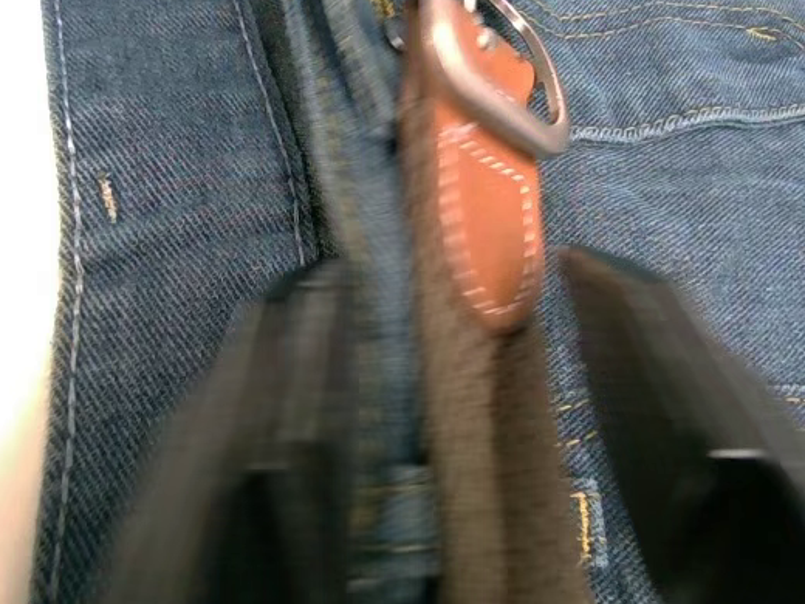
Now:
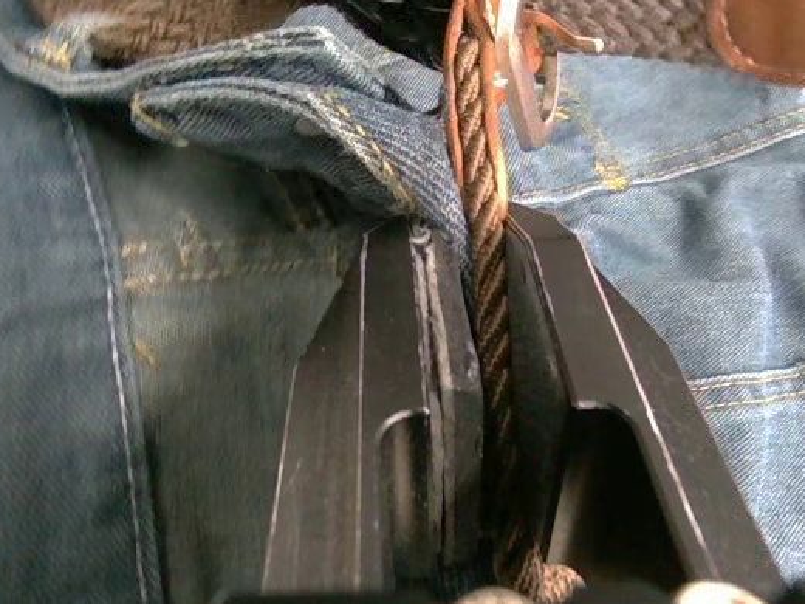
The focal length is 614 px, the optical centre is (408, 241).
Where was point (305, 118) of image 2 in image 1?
moved
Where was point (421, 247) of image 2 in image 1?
moved
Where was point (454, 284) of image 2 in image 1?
moved
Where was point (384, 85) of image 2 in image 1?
moved
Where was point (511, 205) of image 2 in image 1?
moved
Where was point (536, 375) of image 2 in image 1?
on the gripper
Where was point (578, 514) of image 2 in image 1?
on the gripper
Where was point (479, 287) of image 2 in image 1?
moved
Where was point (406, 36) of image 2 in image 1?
moved
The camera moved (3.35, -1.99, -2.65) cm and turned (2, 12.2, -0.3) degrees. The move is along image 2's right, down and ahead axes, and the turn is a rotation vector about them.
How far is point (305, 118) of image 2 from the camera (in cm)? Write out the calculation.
Match in image 1: it moved, so can't triangulate
Depth ≈ 8.7 cm
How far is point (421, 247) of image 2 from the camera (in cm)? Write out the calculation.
Match in image 1: it moved, so can't triangulate
Depth ≈ 7.6 cm
